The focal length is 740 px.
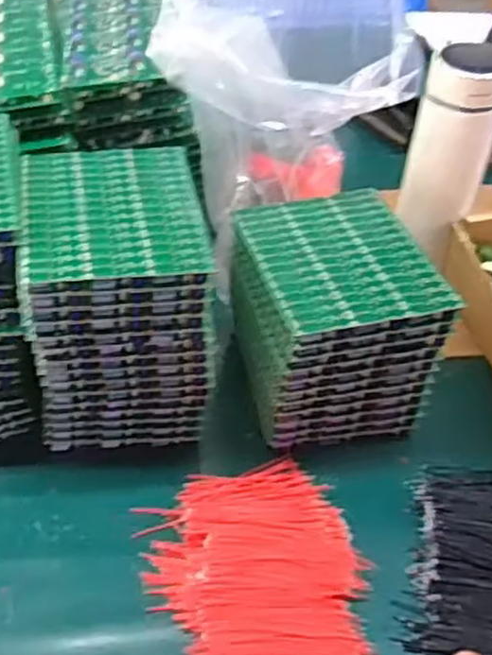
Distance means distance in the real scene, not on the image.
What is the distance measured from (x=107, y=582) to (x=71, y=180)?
28.6 centimetres

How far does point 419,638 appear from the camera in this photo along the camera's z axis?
50.7cm

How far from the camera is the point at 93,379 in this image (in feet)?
1.73

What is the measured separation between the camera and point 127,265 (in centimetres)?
46.6

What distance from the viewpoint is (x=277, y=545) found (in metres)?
0.53

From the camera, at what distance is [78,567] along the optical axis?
515mm

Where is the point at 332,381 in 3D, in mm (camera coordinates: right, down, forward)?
(61, 39, 563)

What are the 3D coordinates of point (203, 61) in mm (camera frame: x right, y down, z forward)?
(-32, -196, 539)

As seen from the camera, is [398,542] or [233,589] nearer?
[233,589]

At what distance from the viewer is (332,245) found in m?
0.58

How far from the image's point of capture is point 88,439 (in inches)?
22.86

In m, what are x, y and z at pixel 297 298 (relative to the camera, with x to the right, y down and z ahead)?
(0.034, -0.021, 0.531)

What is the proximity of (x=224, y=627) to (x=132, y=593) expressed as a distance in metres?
0.07

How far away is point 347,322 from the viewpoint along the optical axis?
0.52 meters

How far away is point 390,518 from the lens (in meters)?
0.57

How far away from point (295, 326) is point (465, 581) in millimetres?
206

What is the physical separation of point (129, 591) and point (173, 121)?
0.40 meters

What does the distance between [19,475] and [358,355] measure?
0.28 metres

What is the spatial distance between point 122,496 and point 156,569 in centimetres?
6.9
